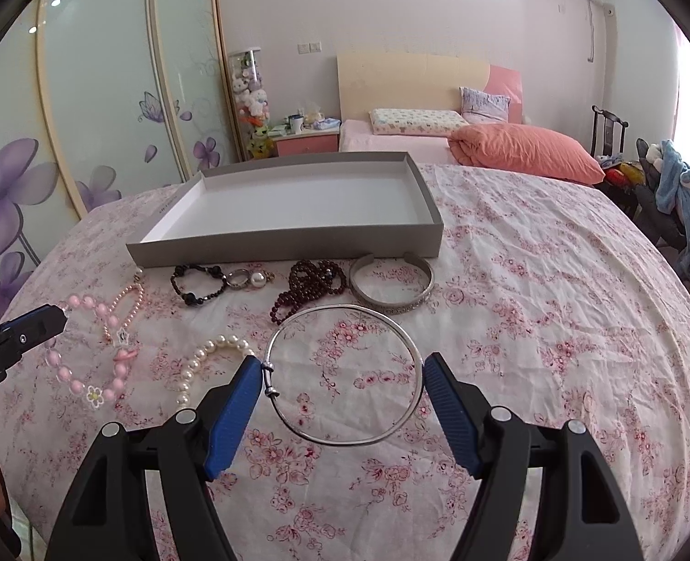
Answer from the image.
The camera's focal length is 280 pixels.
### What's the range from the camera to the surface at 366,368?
Approx. 16.6 cm.

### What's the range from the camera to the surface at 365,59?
Approx. 158.6 cm.

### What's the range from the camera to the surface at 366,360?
Approx. 17.1 cm.

